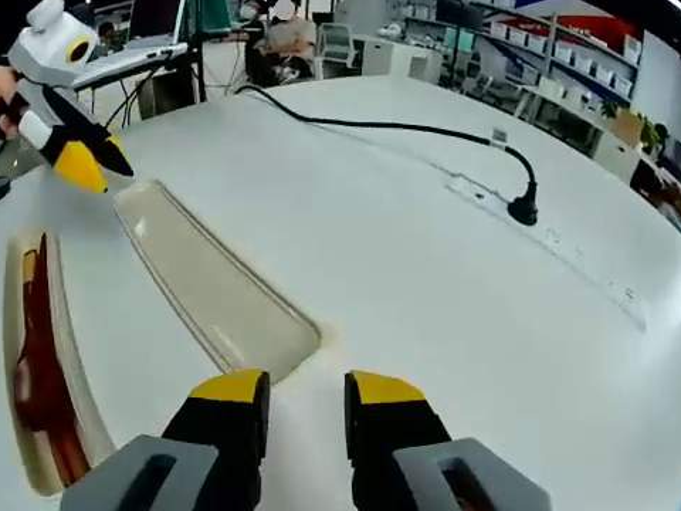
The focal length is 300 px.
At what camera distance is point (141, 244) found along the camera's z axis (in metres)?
0.195

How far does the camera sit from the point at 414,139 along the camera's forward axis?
1.299 ft

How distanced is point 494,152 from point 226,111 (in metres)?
0.440

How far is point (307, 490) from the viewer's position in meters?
0.103

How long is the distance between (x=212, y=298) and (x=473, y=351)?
0.538 feet

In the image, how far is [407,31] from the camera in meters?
3.678

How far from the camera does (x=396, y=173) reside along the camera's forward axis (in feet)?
1.024

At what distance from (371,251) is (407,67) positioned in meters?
3.328

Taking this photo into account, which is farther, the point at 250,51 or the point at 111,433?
the point at 250,51

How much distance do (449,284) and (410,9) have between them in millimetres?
5284

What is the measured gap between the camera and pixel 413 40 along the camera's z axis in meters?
3.122

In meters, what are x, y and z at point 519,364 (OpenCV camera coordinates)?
(0.117, 0.070, 0.160)

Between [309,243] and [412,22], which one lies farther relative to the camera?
[412,22]

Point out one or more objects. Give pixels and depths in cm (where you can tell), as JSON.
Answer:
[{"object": "plug", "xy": [522, 203], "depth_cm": 26.8}, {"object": "case tray", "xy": [14, 310]}, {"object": "white power strip", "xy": [490, 193], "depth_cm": 30.9}]

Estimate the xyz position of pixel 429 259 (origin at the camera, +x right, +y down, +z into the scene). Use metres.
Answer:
(0.067, 0.003, 0.220)

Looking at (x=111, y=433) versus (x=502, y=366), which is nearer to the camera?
(x=111, y=433)

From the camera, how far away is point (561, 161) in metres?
0.469

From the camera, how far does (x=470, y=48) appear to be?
2665mm
